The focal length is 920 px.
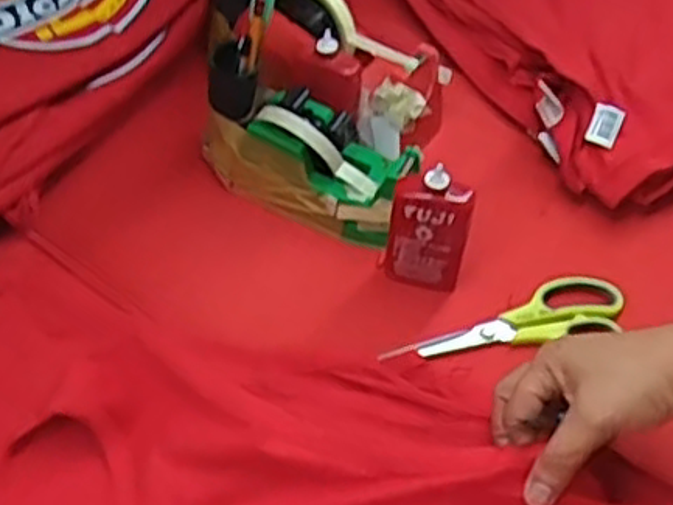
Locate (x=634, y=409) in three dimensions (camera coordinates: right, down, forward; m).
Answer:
(0.165, 0.087, 0.518)

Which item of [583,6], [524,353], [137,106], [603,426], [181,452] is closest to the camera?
[603,426]

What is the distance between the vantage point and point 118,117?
2.559ft

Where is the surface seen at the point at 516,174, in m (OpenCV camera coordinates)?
(0.156, -0.067, 0.802)

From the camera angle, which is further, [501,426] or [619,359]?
[501,426]

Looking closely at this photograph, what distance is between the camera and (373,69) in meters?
0.75

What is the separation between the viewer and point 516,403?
572mm

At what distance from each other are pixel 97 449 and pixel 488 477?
0.25 meters

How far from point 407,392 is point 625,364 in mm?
158

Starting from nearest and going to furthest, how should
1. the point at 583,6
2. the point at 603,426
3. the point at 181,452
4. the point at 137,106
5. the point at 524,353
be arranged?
1. the point at 603,426
2. the point at 181,452
3. the point at 524,353
4. the point at 137,106
5. the point at 583,6

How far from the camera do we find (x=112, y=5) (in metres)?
0.79

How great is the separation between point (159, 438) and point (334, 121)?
0.29 m

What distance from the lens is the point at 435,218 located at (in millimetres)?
651

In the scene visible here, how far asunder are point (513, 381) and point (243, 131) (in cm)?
29.2

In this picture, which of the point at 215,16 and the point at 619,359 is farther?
the point at 215,16

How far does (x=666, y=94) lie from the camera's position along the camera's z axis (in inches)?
49.51

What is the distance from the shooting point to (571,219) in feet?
2.55

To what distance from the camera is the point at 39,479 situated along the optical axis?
1.882ft

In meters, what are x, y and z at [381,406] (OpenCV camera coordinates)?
(0.031, 0.105, 0.628)

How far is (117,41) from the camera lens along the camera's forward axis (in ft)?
2.53

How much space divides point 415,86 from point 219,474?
369 millimetres

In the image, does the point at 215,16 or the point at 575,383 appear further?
the point at 215,16

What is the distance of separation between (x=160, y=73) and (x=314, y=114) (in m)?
0.16
